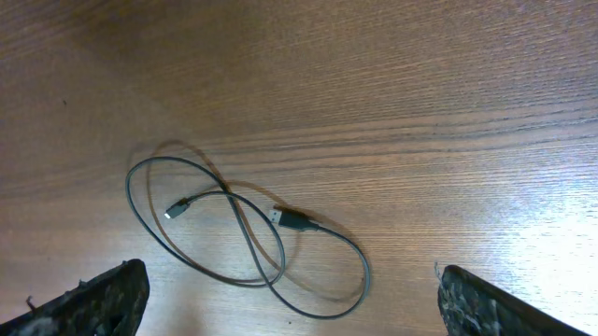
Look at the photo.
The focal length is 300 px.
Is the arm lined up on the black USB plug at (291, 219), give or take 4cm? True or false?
false
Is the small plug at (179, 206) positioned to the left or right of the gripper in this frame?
left
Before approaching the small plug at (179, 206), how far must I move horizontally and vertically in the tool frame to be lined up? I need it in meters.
left: 0.129m / down: 0.106m
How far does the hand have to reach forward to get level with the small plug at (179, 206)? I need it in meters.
roughly 0.210m
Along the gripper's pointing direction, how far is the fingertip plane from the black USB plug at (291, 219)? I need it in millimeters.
roughly 168mm
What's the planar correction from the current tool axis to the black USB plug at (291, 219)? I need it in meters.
left: 0.005m / down: 0.093m
